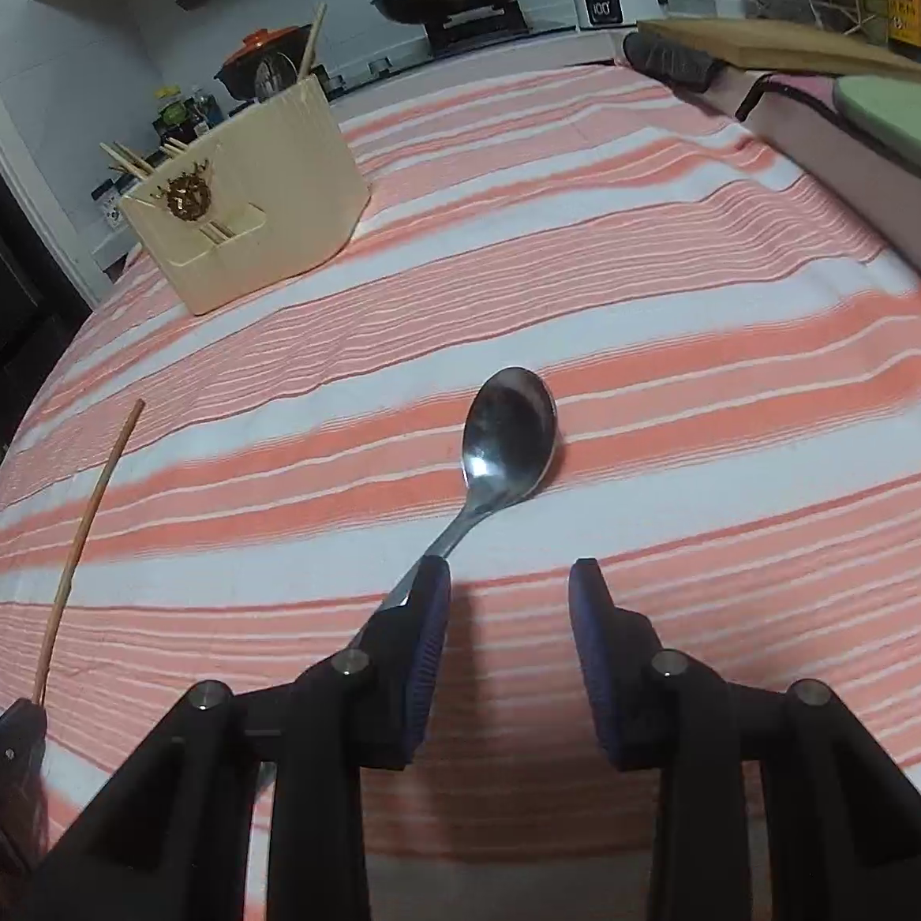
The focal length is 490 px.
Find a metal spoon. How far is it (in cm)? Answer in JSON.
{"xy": [511, 427], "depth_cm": 14.8}
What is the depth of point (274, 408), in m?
0.222
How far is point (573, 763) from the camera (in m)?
0.101
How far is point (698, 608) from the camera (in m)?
0.117
